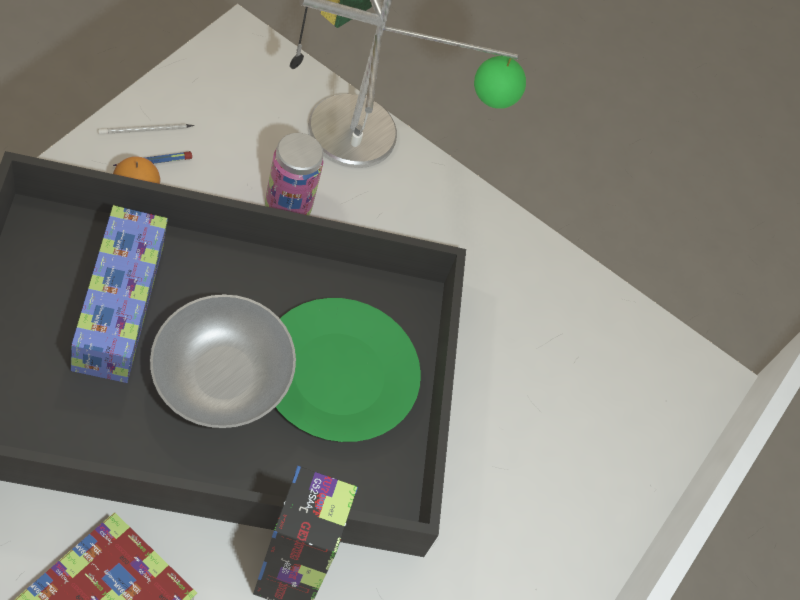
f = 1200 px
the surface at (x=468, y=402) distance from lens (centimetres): 155
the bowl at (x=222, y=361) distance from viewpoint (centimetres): 148
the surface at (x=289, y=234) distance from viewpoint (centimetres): 158
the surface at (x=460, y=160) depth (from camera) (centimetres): 267
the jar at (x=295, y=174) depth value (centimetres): 154
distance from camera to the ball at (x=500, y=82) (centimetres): 151
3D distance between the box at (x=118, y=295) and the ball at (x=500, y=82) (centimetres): 54
